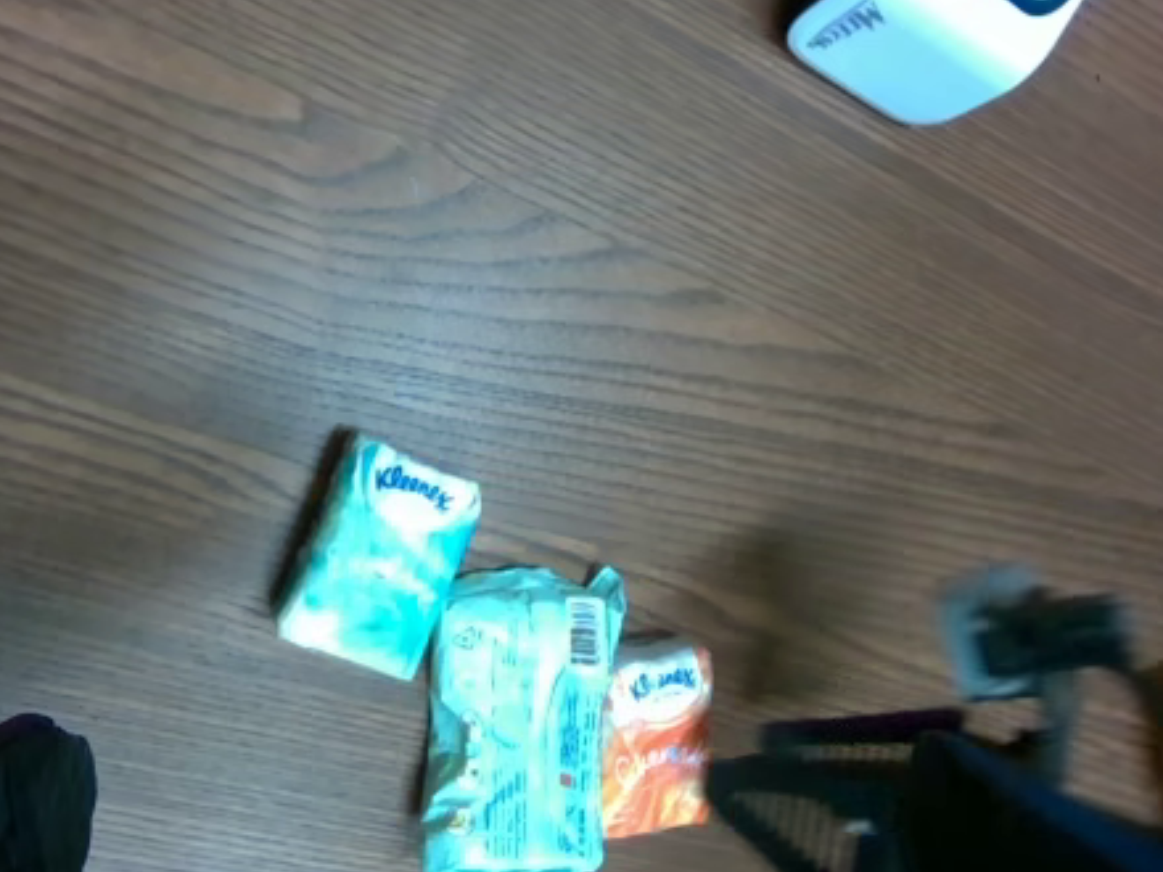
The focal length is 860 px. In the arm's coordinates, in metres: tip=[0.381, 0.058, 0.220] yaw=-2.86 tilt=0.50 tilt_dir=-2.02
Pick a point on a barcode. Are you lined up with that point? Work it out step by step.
Barcode: pixel (582, 609)
Going straight down, the gripper lands at: (264, 499)
Offset right in the picture: about 0.116 m
Offset up in the picture: about -0.043 m
Picture right, in the arm's axes = (cos(yaw), sin(yaw)) = (cos(-2.86), sin(-2.86)) = (-0.961, -0.278)
Picture up, in the arm's axes = (-sin(yaw), cos(yaw)) = (0.278, -0.961)
Move = offset right * picture right + offset up * picture up = 0.116 * (-0.961, -0.278) + (-0.043) * (0.278, -0.961) = (-0.123, 0.009) m
Target = tip + move = (0.381, 0.058) + (-0.123, 0.009) = (0.258, 0.067) m
Length of the move = sqrt((-0.123)^2 + 0.009^2) = 0.123 m
Lined up (within 0.02 m)? 0.123 >= 0.02, so no
